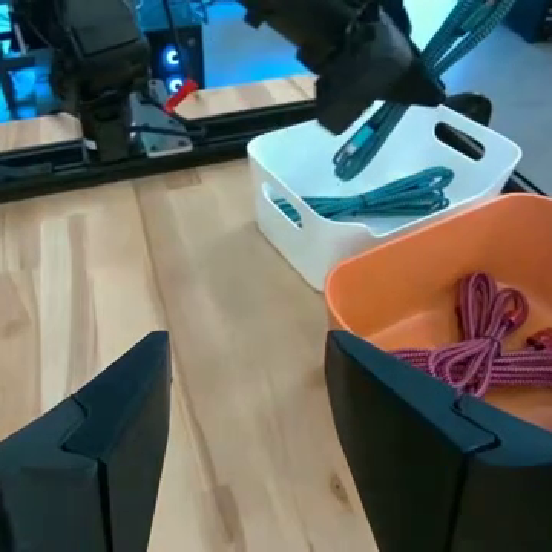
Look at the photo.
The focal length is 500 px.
How far is it, along the gripper's heading, from the fingertips to the white bin at (292, 154)? [meters] The white bin at (292, 154): 0.364 metres.
How far is it, along the gripper's heading, from the fingertips to the orange bin at (515, 238)? [meters] The orange bin at (515, 238): 0.259 metres.
Q: lateral offset of the orange bin at (515, 238) from the end effector's fingertips. [meters] It's 0.215 metres right.
